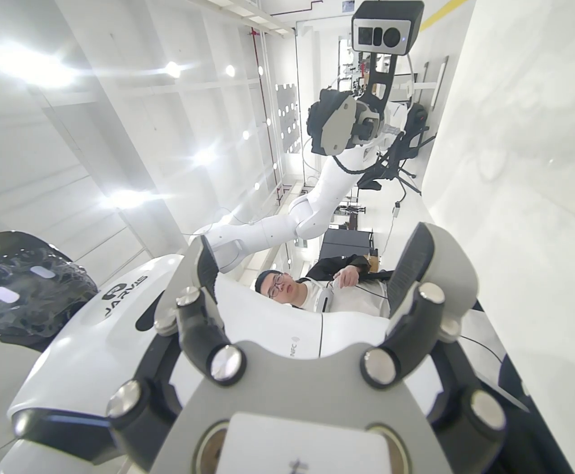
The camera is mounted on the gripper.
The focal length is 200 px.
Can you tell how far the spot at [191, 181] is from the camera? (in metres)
The camera sees the spot at [191, 181] at a depth of 4.181 metres.

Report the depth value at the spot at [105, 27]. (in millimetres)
The spot at [105, 27] sits 2781 millimetres from the camera.

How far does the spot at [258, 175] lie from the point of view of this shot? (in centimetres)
The spot at [258, 175] is at a depth of 574.9 centimetres.

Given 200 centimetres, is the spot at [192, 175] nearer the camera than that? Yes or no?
No

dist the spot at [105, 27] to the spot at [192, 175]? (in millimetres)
In the real scene, the spot at [105, 27] and the spot at [192, 175] are separated by 2250 millimetres, point to point.

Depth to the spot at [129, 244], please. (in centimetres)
Relative to the camera, the spot at [129, 244] sits at a depth of 384.9 centimetres.

